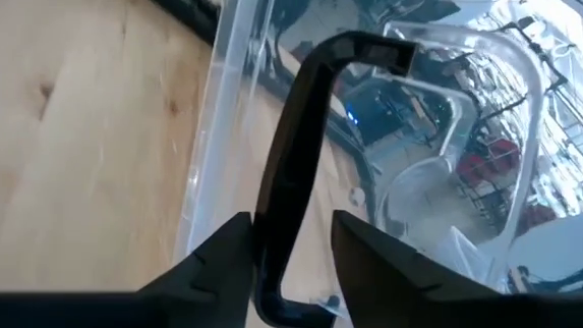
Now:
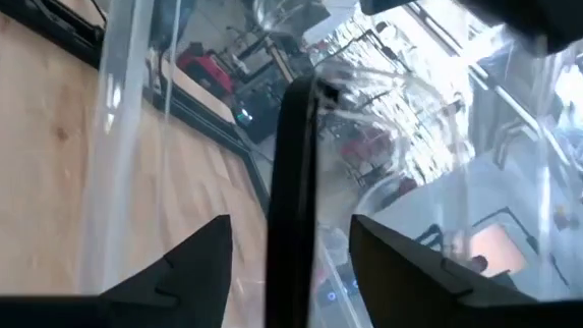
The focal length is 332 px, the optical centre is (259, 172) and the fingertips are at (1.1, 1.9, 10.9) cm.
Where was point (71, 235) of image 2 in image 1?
[171, 218]
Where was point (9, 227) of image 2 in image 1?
[107, 196]
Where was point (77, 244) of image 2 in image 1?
[174, 227]
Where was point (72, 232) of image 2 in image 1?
[173, 215]
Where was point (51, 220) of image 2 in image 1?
[153, 195]
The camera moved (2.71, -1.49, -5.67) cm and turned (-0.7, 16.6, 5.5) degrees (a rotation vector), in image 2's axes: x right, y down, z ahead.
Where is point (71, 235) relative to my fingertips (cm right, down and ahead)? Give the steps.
Match in image 1: (171, 218)
Lens distortion: small
With the camera's turn undone = (171, 218) rotated by (0.7, -16.6, -5.5) degrees = (62, 234)
Shift in x = 62 - 71 = -9 px, too small to triangulate
Estimated depth ≈ 29.7 cm
Right of the camera ≈ -17.0 cm
Down from the camera ≈ 5.7 cm
Offset = (right, down, depth) - fingertips = (-17.0, 5.7, 29.7) - (1.1, 1.9, 10.9) = (-18.1, 3.8, 18.8) cm
If I closed now, would that point be between the fingertips? no
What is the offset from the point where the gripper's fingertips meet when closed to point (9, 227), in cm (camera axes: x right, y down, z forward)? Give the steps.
Match in image 1: (107, 196)
Lens distortion: small, but the parallax is too slight for a reliable depth
Estimated depth ≈ 25.5 cm
Right of the camera ≈ -19.5 cm
Down from the camera ≈ 4.3 cm
Offset = (right, down, depth) - fingertips = (-19.5, 4.3, 25.5) - (1.1, 1.9, 10.9) = (-20.6, 2.4, 14.6) cm
If I closed now, would that point be between the fingertips? no
